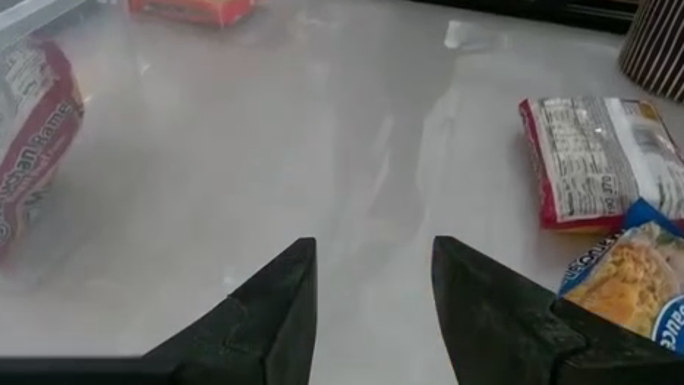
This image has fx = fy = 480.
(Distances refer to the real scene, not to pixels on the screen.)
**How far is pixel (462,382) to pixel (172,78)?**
416 millimeters

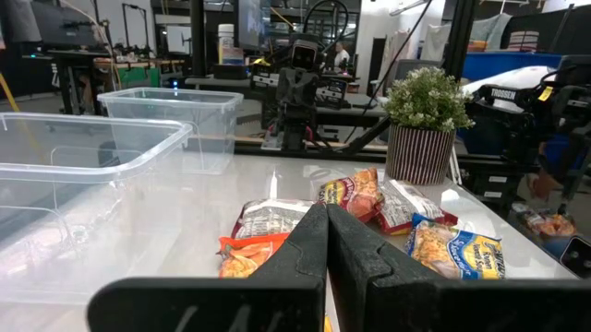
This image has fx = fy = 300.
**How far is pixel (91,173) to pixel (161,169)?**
112 millimeters

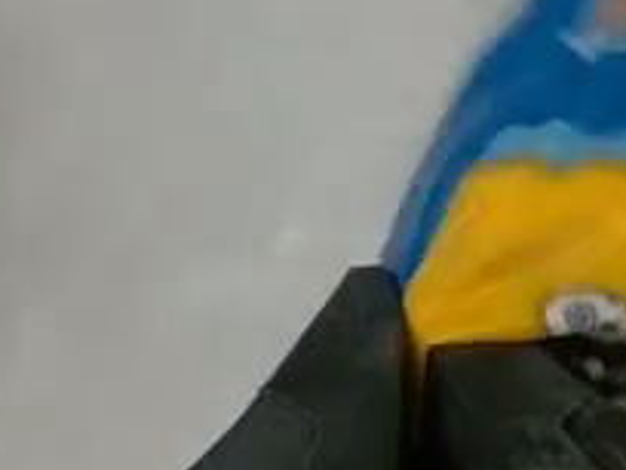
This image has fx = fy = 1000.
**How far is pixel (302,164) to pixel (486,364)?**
189 millimeters

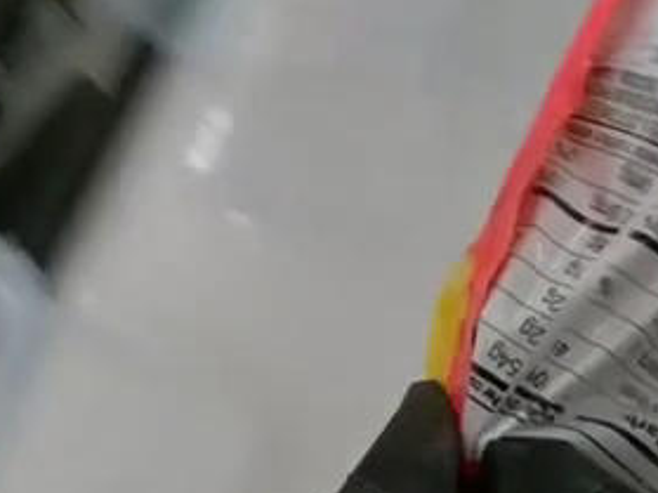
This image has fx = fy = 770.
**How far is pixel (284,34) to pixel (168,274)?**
156 millimeters

